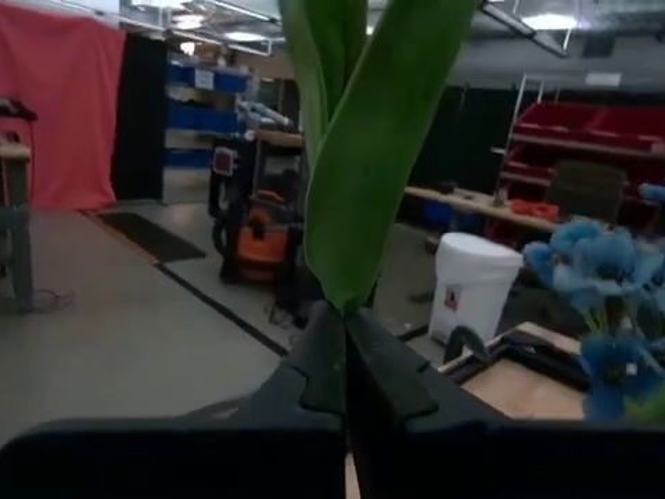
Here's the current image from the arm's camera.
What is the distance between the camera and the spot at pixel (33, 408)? 157.4 centimeters
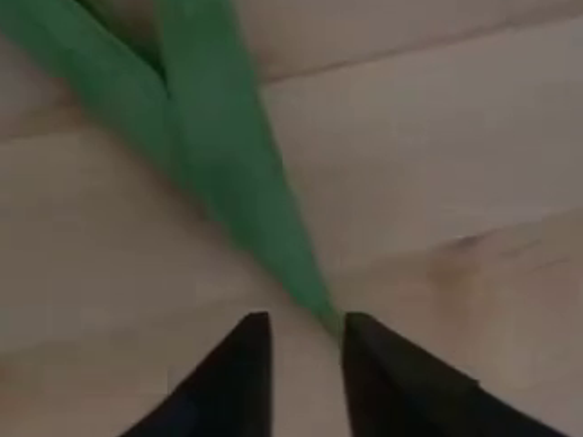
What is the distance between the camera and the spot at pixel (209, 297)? 14.6 centimeters
